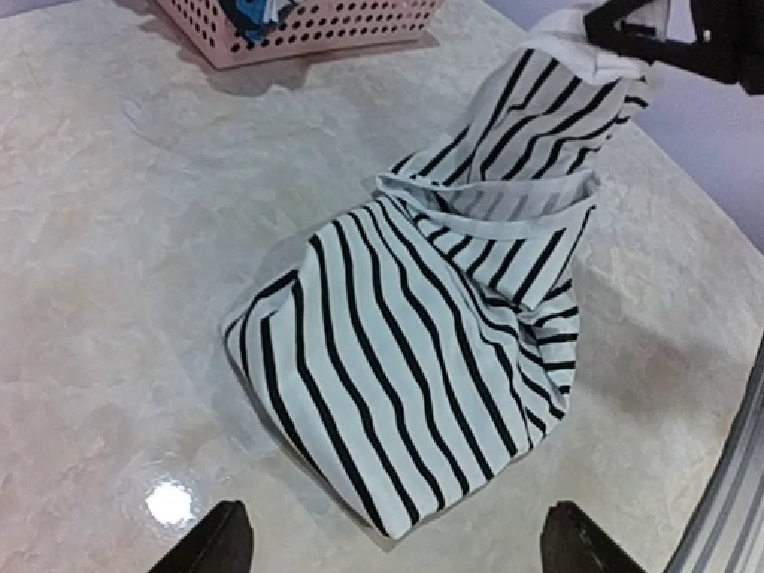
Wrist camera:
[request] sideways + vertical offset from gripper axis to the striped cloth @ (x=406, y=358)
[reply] To line the gripper up with the striped cloth @ (x=406, y=358) in its own frame, it should move 0.2 in to the right and 2.9 in down.
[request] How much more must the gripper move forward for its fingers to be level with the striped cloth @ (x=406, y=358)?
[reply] To be level with the striped cloth @ (x=406, y=358), the gripper must still advance 6.7 in.
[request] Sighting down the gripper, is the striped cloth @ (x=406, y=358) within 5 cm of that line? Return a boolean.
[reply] False
